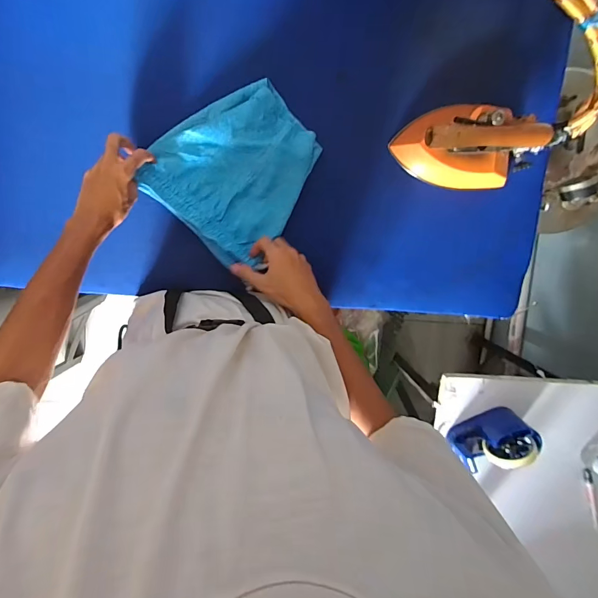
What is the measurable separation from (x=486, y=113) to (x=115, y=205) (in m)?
0.573

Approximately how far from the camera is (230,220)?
0.575 metres

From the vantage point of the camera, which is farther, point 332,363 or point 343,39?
point 343,39

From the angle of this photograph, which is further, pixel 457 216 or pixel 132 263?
pixel 457 216

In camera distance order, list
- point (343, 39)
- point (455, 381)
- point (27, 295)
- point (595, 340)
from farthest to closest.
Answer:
1. point (595, 340)
2. point (455, 381)
3. point (343, 39)
4. point (27, 295)

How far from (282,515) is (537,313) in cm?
141.7

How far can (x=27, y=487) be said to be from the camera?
0.219 metres

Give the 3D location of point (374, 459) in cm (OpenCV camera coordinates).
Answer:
(5.4, 11.7, 29.0)

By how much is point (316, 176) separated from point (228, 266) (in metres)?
0.240

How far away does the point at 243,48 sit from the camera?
554mm

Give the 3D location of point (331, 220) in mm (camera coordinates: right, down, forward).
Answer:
(57, -147, 670)

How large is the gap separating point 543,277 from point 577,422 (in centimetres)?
60.8

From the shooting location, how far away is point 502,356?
144.6cm

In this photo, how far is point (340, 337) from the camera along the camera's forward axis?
0.504m

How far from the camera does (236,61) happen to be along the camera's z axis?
558 mm

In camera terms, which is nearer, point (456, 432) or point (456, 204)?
point (456, 204)

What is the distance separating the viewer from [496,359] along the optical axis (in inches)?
57.73

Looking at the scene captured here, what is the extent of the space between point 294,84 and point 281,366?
1.570ft

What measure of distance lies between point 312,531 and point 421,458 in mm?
220

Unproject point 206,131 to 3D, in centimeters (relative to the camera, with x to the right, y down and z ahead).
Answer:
(-14.1, -25.5, 52.8)

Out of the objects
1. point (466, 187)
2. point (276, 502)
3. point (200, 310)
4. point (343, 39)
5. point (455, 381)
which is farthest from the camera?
point (455, 381)

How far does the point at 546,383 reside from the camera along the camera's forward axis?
2.727 ft

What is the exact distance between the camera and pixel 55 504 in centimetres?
21.0
